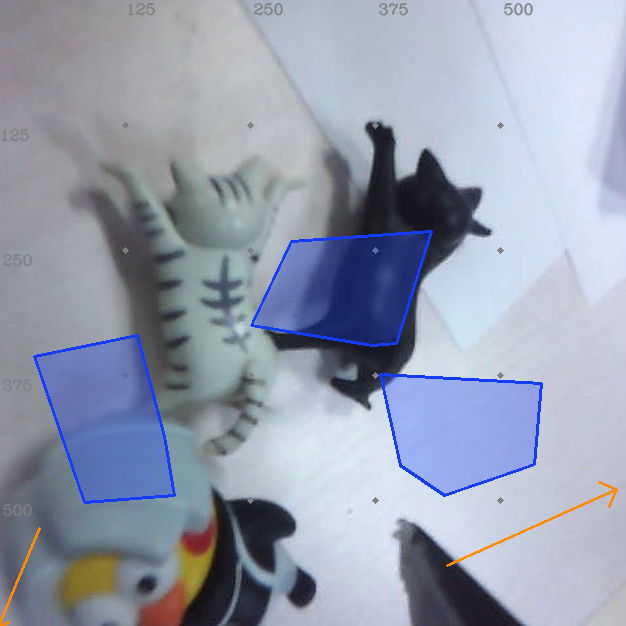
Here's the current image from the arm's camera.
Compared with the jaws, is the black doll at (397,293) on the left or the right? Right
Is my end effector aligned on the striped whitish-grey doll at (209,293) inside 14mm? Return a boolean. False
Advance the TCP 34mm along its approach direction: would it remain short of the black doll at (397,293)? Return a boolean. True
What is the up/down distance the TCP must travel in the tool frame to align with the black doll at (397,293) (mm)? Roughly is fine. 22mm up
